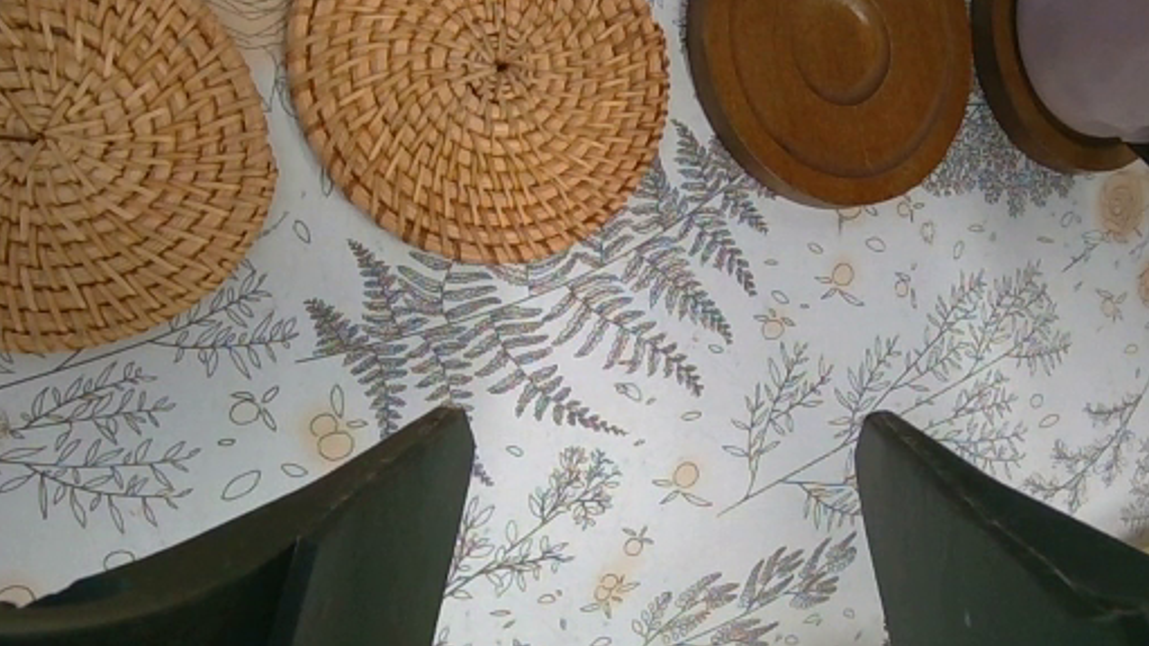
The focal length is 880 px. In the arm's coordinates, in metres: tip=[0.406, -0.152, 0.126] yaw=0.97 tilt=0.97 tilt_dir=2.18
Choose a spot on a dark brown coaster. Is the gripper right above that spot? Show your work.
Dark brown coaster: pixel (997, 39)
Spot straight below the gripper: (485, 382)
Error right in the image ≈ 0.181 m
Error up in the image ≈ 0.119 m
Image right, in the arm's axes = (cos(yaw), sin(yaw)) = (cos(0.97), sin(0.97)) = (0.565, 0.825)
Image up, in the arm's axes = (-sin(yaw), cos(yaw)) = (-0.825, 0.565)
Move = error right * image right + error up * image up = 0.181 * (0.565, 0.825) + 0.119 * (-0.825, 0.565) = (0.004, 0.217) m
Goal = tip + move = (0.406, -0.152) + (0.004, 0.217) = (0.410, 0.065) m
Distance to move = sqrt(0.004^2 + 0.217^2) = 0.217 m
Lined up (within 0.02 m)? 0.217 >= 0.02, so no
